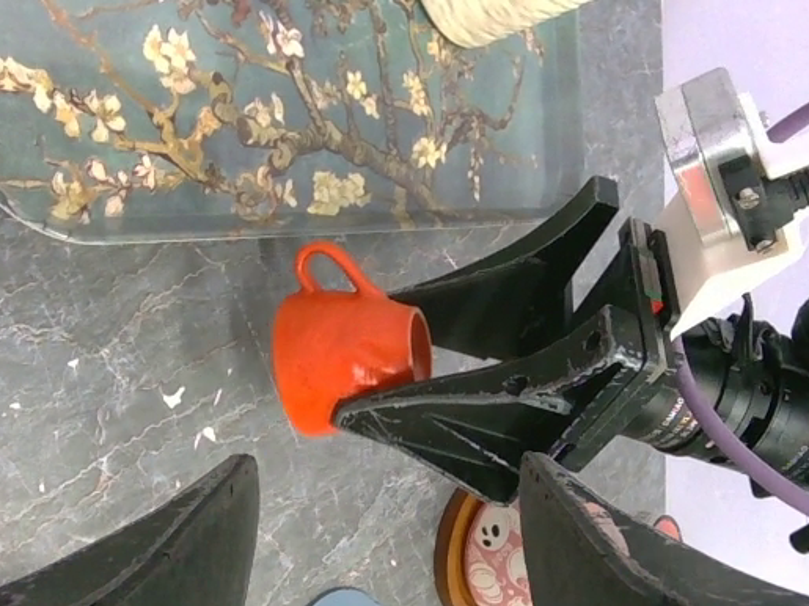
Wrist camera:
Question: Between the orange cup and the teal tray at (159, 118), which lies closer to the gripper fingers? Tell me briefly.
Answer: The orange cup is the nearer one.

